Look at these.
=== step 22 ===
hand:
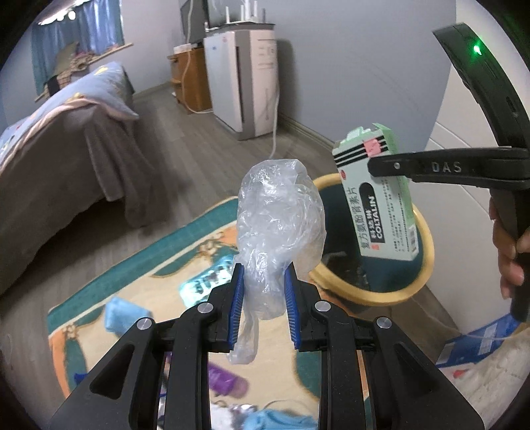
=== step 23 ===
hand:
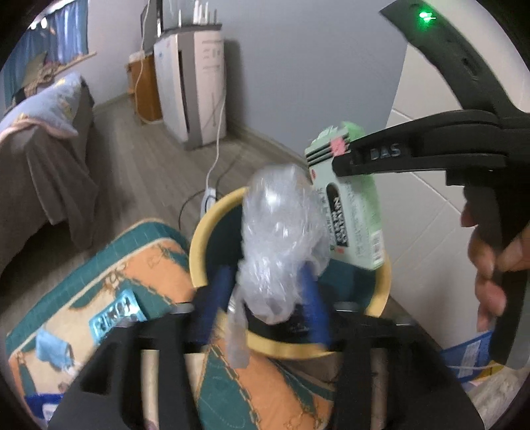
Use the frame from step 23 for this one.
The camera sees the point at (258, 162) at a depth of 83.7 centimeters.
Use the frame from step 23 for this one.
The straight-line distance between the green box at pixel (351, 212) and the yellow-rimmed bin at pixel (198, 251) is 17.0 centimeters.
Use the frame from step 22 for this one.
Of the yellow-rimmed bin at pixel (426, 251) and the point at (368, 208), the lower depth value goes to the point at (368, 208).
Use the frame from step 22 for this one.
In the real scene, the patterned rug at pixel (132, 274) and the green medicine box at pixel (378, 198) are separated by 35.1 centimeters, point to point.
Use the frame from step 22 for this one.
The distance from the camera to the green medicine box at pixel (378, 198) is 17.4 centimeters.
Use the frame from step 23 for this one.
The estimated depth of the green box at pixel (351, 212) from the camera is 16.8 centimeters.
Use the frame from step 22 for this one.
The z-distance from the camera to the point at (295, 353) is 20.5 centimeters.
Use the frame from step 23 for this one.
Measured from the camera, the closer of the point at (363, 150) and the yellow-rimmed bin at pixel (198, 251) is the point at (363, 150).
